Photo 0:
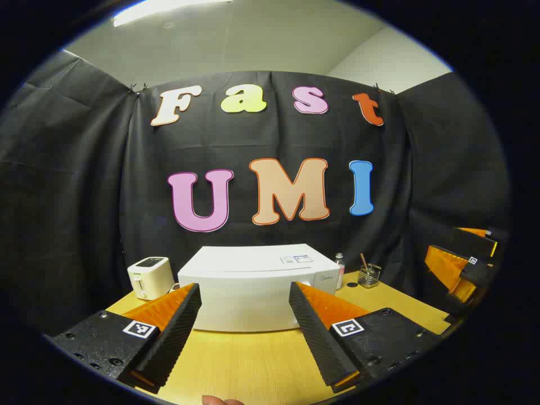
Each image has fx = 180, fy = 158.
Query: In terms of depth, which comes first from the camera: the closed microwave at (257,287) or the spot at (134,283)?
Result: closed microwave at (257,287)
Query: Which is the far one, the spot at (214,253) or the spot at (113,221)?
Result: spot at (113,221)
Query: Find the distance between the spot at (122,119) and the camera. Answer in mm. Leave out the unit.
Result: 677
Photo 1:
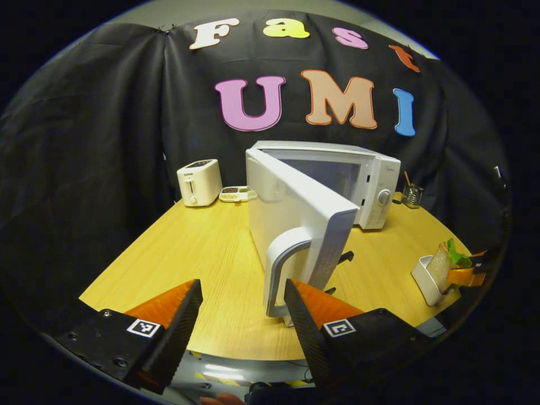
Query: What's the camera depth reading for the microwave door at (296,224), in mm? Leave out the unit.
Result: 162
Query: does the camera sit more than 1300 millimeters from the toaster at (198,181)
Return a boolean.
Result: False
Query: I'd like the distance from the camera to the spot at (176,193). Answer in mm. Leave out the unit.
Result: 897
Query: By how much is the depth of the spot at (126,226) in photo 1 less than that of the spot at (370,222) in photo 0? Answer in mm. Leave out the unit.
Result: 246
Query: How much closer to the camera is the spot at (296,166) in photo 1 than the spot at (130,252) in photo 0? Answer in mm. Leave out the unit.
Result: 248
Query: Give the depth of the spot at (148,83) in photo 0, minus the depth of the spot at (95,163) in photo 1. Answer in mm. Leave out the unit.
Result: 332
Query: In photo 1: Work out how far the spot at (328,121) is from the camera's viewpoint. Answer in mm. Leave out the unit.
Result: 697
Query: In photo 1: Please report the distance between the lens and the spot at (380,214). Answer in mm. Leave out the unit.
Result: 458
